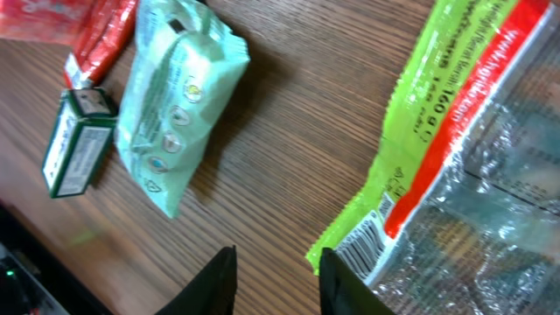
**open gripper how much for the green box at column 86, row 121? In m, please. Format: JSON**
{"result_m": 0.039}

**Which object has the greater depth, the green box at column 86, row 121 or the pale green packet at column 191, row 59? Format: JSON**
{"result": "green box"}

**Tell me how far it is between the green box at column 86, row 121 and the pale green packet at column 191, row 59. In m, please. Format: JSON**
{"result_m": 0.109}

